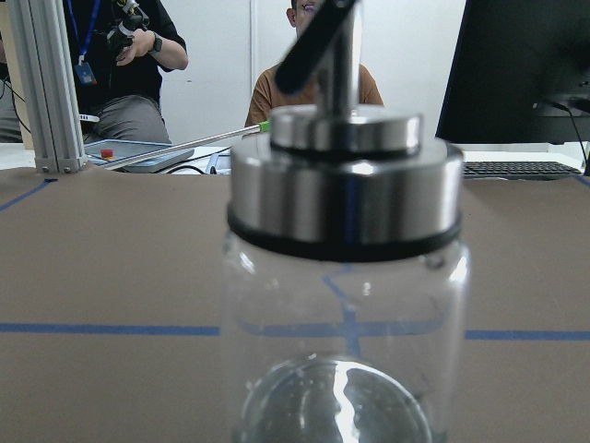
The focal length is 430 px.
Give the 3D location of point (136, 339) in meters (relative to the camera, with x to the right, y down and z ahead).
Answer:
(-0.108, 0.081, 0.289)

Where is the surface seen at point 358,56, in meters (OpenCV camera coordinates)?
(0.013, -0.033, 0.086)

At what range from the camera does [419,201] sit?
0.281 ft

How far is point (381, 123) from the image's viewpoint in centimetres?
8.0

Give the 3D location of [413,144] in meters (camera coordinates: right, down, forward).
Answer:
(0.023, -0.015, 0.085)

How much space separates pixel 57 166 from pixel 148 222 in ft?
0.829

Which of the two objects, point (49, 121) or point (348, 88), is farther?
point (49, 121)

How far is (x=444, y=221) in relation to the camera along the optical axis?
106 millimetres

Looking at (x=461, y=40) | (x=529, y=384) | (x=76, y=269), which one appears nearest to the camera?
(x=529, y=384)

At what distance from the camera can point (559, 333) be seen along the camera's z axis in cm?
30.7

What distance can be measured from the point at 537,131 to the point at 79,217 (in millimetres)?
780

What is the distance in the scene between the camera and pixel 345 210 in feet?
0.256

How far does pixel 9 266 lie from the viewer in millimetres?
380

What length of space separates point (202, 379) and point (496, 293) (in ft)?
0.815

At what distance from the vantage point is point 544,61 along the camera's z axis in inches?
28.62

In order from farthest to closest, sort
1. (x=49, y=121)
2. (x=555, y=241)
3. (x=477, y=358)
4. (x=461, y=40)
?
1. (x=461, y=40)
2. (x=49, y=121)
3. (x=555, y=241)
4. (x=477, y=358)

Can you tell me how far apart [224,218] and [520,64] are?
575 millimetres

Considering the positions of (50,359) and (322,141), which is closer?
(322,141)

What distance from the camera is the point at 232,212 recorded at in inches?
3.48

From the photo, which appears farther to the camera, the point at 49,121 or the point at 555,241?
the point at 49,121

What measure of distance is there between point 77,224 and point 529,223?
521 millimetres

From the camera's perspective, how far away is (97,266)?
0.385 meters

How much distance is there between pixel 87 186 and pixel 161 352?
1.322 feet
